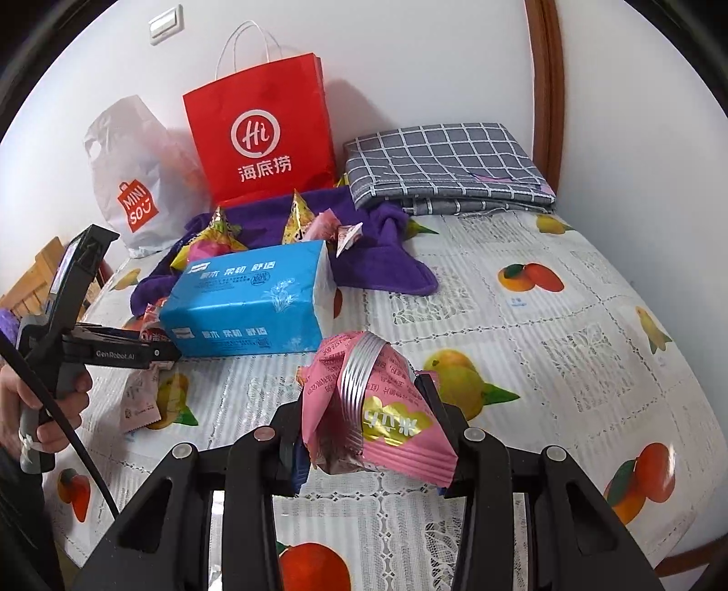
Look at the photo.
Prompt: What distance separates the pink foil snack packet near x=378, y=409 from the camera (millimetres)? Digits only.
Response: 75

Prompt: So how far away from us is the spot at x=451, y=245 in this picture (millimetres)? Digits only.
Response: 330

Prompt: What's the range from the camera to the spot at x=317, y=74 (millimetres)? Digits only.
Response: 313

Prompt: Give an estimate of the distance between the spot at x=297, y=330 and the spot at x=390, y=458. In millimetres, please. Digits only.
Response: 157

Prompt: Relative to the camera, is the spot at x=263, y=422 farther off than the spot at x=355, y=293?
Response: no

